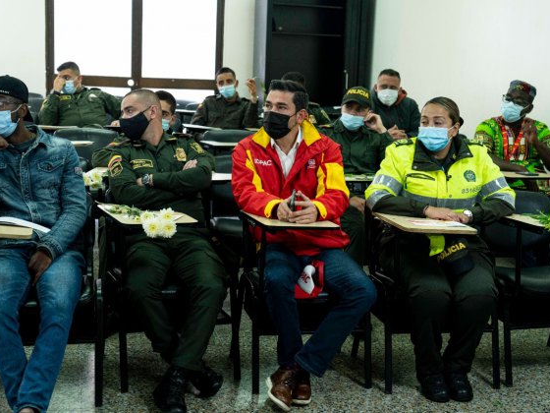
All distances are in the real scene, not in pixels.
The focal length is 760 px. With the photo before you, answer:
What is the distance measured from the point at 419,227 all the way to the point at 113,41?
7570 mm

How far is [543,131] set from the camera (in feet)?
17.2

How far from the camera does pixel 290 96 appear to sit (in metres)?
3.57

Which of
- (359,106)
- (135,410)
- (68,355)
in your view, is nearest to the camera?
(135,410)

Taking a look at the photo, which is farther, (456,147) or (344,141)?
(344,141)

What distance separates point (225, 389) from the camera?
325cm

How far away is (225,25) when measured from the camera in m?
10.1

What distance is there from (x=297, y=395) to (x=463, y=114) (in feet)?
15.0

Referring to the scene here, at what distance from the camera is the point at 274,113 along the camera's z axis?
352 cm

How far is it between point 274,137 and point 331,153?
0.28 meters

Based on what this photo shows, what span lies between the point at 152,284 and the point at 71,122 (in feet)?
14.4

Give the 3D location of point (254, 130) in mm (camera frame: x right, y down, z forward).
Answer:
(-185, -700, 7005)

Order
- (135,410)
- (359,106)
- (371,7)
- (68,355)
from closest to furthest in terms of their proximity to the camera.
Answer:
(135,410)
(68,355)
(359,106)
(371,7)

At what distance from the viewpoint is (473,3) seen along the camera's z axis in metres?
6.93

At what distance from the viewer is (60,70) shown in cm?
729

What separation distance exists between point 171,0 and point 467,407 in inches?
310

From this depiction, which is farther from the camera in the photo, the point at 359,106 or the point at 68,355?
the point at 359,106

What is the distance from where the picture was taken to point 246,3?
10103mm

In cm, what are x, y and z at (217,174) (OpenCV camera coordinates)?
(-30, -17, 398)

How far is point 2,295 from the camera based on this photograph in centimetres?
275

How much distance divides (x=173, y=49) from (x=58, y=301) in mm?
7685

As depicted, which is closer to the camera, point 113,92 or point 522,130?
point 522,130

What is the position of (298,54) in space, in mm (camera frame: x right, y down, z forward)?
(289, -1898, 9522)
